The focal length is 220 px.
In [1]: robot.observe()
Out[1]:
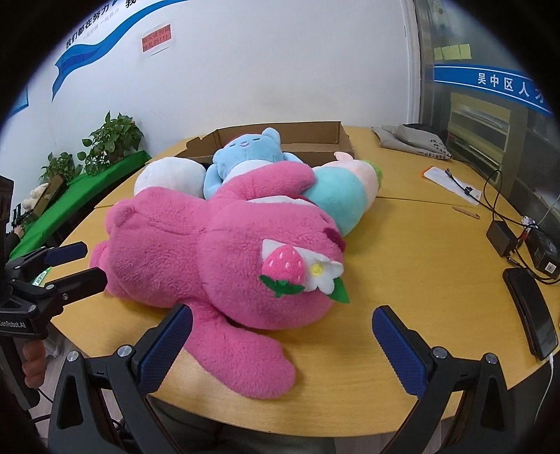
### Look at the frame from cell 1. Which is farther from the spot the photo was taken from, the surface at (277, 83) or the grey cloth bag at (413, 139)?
The surface at (277, 83), by depth.

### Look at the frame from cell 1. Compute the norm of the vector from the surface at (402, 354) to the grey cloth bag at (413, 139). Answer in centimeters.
They're about 84.7 cm apart.

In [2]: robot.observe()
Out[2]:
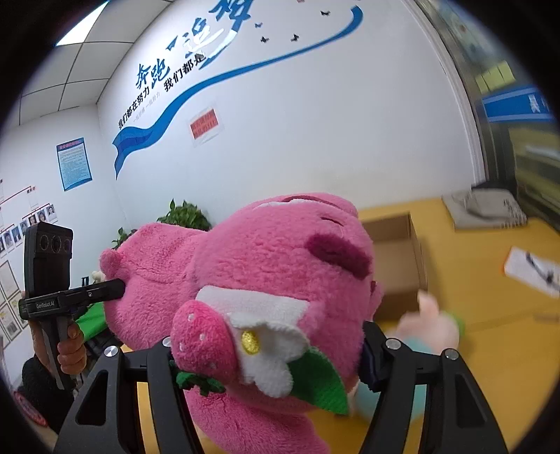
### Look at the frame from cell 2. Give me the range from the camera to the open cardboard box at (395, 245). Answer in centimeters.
Looks like 57.6 cm.

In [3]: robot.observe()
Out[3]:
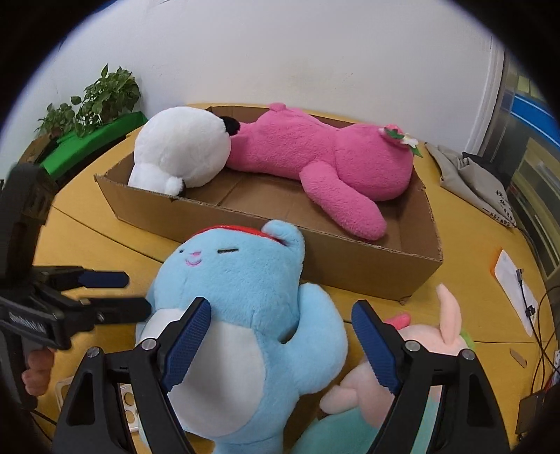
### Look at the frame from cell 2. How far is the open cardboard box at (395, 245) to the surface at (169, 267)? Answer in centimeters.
They're about 60.4 cm apart.

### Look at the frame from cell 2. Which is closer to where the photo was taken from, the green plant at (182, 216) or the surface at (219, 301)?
It looks like the surface at (219, 301) is nearer.

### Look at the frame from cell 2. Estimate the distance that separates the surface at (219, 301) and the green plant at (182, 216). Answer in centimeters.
About 143.0 cm apart.

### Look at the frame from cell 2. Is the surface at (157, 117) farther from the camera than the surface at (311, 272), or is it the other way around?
My answer is the surface at (157, 117).

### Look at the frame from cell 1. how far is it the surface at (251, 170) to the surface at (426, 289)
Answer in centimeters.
That's roughly 27.5 cm.

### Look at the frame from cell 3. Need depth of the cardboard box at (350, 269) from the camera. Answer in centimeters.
19.6 cm or so.

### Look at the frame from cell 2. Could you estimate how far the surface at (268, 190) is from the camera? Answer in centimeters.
It's about 118.2 cm away.

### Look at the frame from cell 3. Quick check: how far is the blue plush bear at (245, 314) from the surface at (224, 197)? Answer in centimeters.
About 23.0 cm, straight-line.

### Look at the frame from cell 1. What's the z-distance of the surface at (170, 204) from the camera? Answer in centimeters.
Roughly 20.6 cm.

